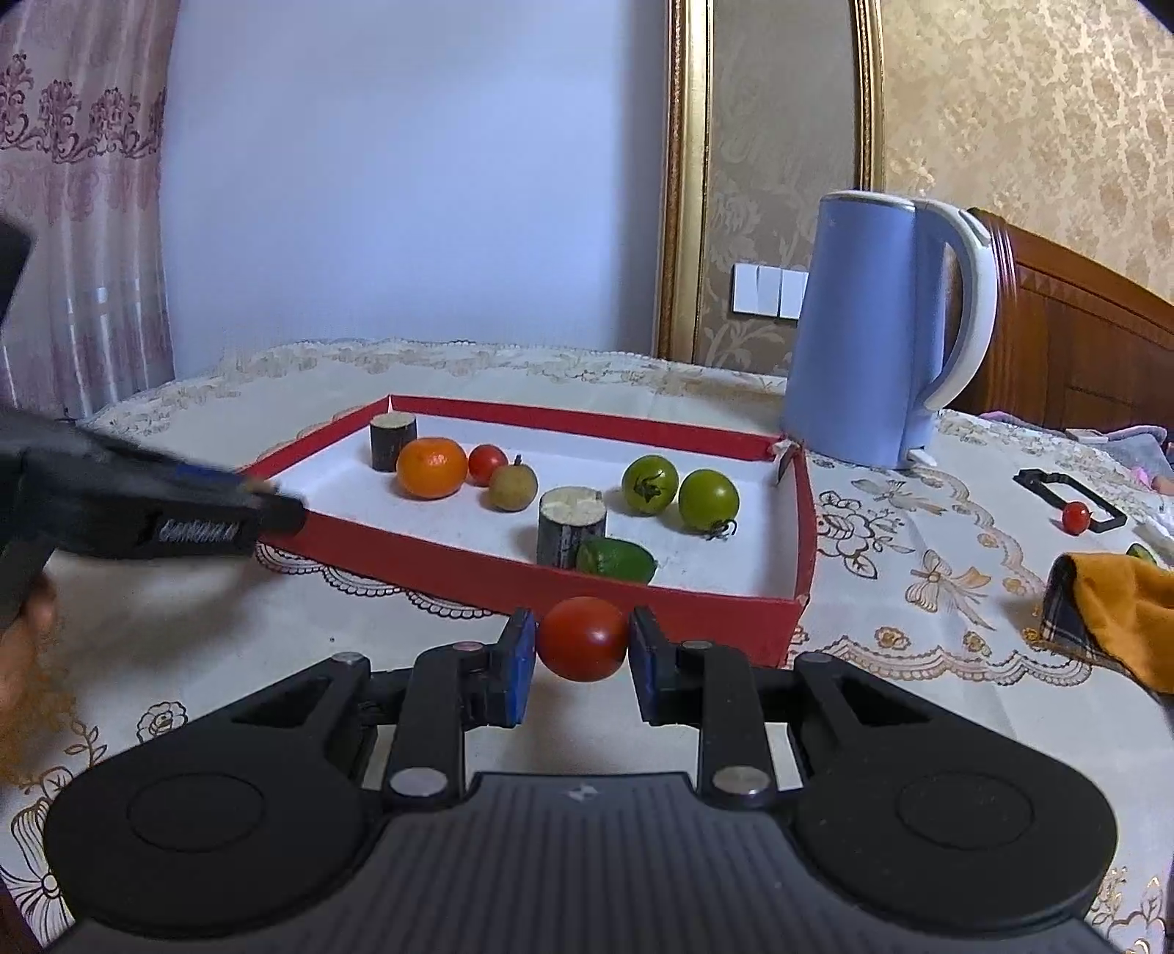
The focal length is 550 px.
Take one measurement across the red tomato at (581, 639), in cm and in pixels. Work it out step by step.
Physical span ≈ 2.3 cm
Edges: (578, 681), (586, 596)
Span in the image = sqrt((586 - 578)^2 + (681 - 596)^2) = 85 px
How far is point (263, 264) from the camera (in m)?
1.018
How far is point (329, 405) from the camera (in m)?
0.522
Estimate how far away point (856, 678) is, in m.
0.079
